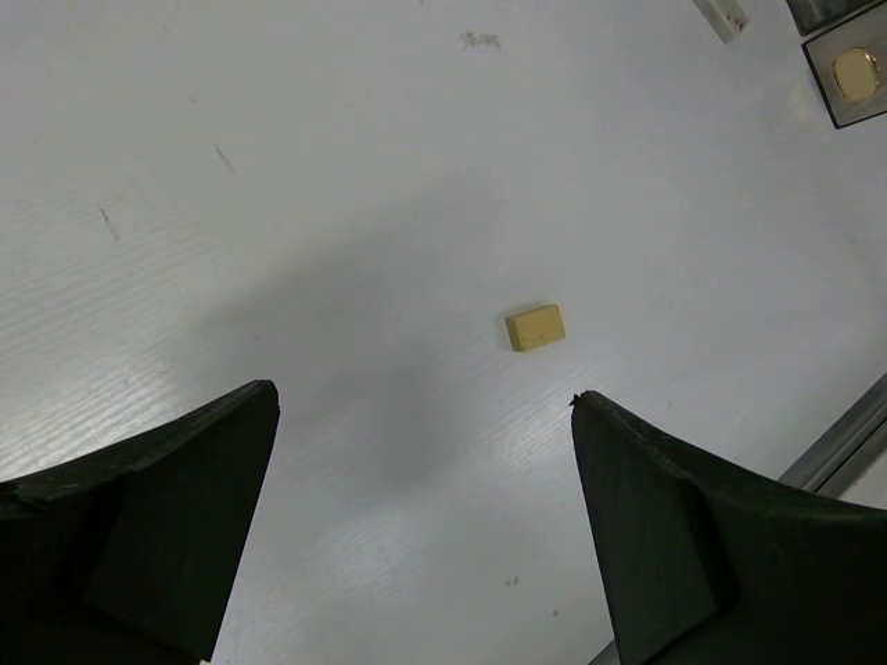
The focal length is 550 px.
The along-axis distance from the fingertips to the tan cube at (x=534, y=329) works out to thirteen centimetres.
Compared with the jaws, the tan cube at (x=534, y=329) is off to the right.
